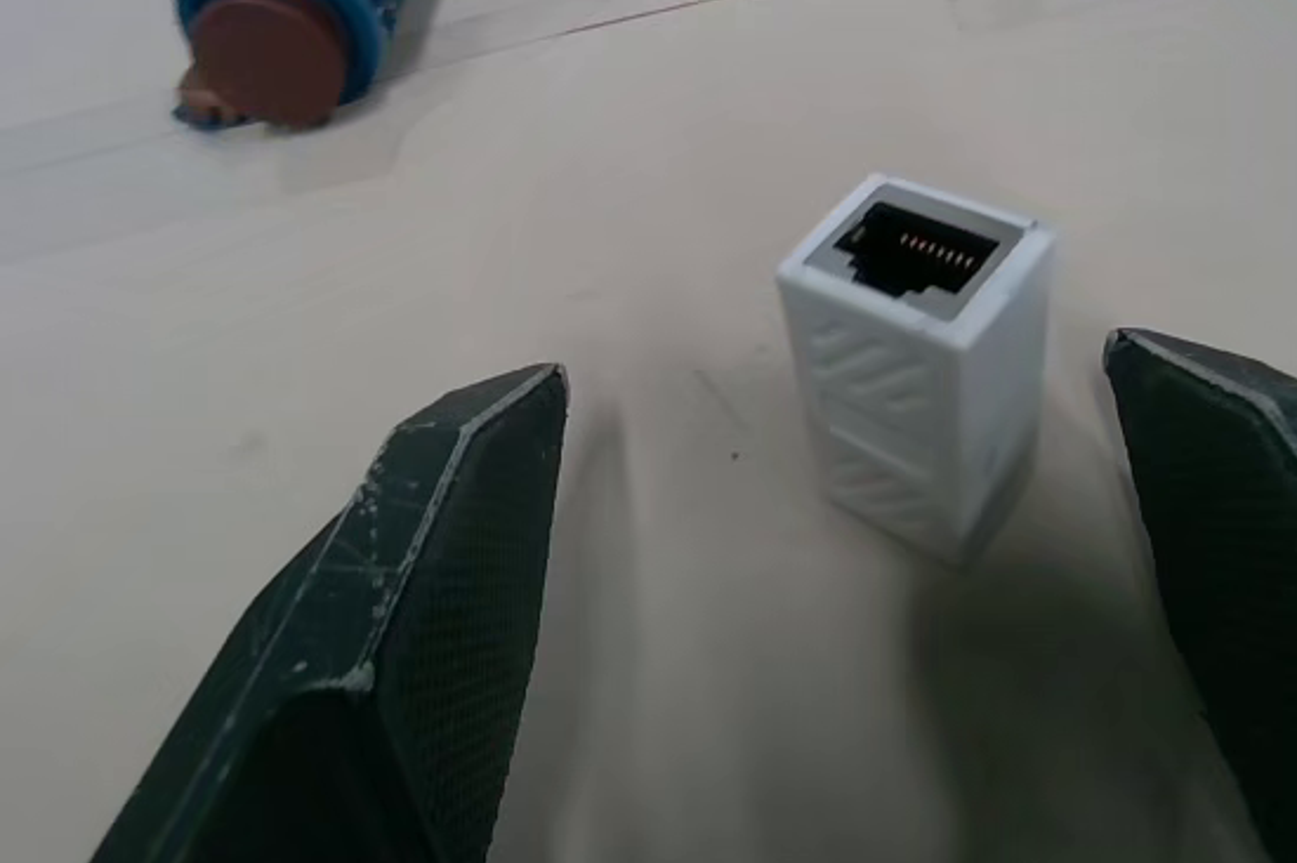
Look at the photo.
To pick up the white coupler, how wide is it across? Round it. Answer in a sentence.
Answer:
For the white coupler, the width is 0.03 meters.
